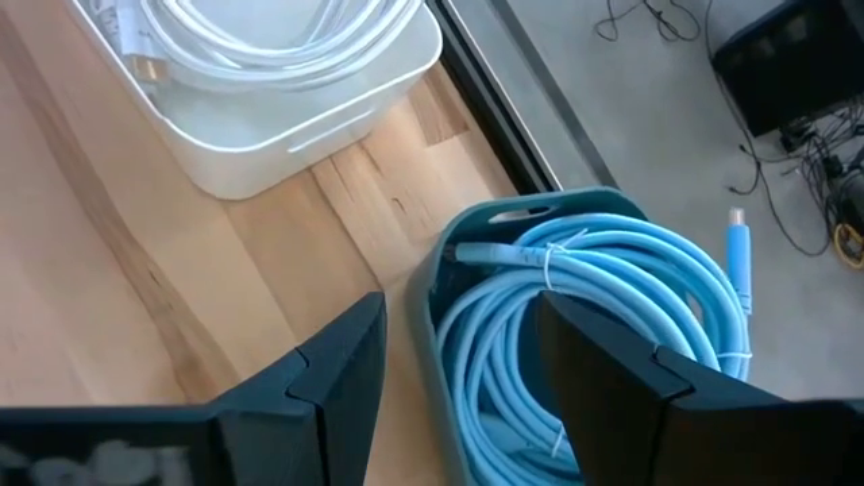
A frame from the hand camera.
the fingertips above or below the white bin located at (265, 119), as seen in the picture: Below.
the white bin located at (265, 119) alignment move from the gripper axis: 10.7 centimetres to the left, 3.2 centimetres up.
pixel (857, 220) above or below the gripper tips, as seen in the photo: Above.
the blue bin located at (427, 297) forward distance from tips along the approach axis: 9.7 centimetres.
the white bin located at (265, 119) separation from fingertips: 20.1 centimetres.
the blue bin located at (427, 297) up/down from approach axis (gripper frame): 4.7 centimetres down.
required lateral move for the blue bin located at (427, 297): Left.
